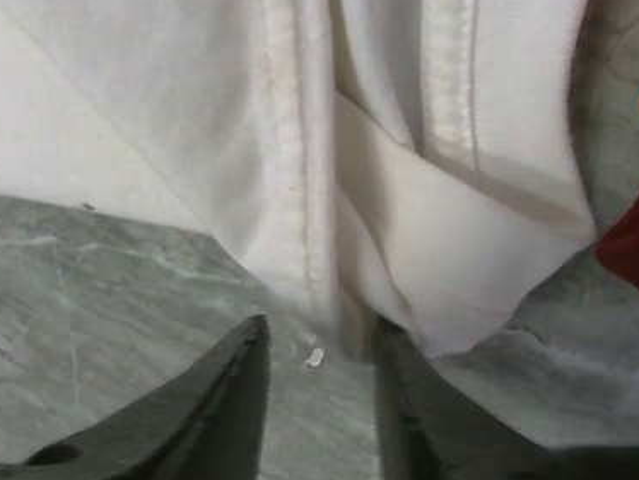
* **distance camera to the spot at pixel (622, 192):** 126 millimetres.
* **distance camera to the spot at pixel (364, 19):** 111 millimetres.
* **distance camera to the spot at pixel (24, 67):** 146 millimetres.
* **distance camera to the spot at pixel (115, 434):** 84 millimetres.
